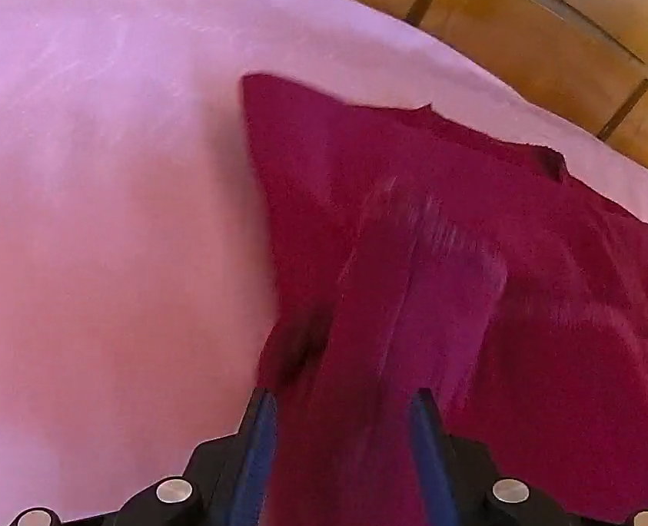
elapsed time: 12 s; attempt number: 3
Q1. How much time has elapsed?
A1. 12 s

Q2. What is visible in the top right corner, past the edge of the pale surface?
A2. Brownish tiles or panels with dark lines

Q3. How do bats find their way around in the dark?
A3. Many bats make high-pitched sounds and listen for the echoes.

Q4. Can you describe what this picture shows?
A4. A two-fingered gripper is positioned over a rumpled dark red cloth lying on a smooth pink surface.

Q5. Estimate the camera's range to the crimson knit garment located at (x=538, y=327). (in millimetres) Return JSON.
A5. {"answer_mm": 223}

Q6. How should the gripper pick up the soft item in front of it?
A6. Pinch a fold and lift gently

